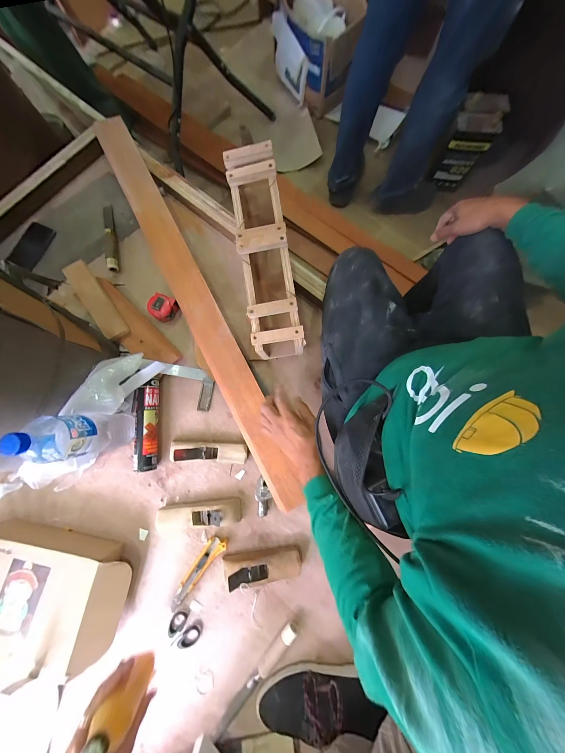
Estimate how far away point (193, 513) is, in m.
0.54
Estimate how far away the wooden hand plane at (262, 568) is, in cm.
53.7
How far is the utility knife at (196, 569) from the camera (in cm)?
54.4
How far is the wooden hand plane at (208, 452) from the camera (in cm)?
56.4
